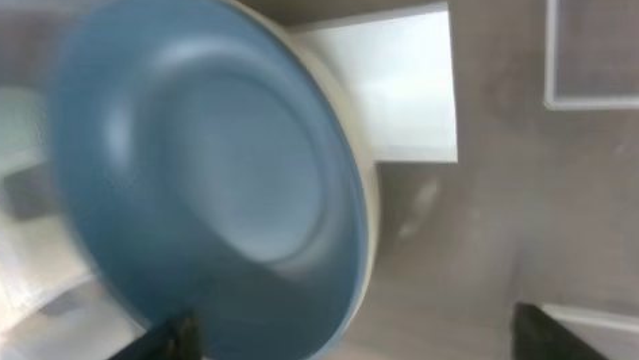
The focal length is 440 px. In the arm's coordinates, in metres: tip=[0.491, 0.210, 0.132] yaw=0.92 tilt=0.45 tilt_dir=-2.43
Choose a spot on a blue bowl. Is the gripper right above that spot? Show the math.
Blue bowl: pixel (207, 171)
Spot straight below the gripper: (468, 159)
Gap right in the image ≈ -0.153 m
Gap up in the image ≈ -0.025 m
Image right, in the arm's axes = (cos(yaw), sin(yaw)) = (cos(0.92), sin(0.92)) = (0.606, 0.796)
Image up, in the arm's axes = (-sin(yaw), cos(yaw)) = (-0.796, 0.606)
Move = gap right × image right + gap up × image up = -0.153 × (0.606, 0.796) + (-0.025) × (-0.796, 0.606) = (-0.073, -0.137) m
New position = tip + move = (0.491, 0.210) + (-0.073, -0.137) = (0.418, 0.073) m
Distance to move = √((-0.073)² + (-0.137)²) = 0.155 m
Lined up (within 0.02 m)? 0.155 ≥ 0.02, so no
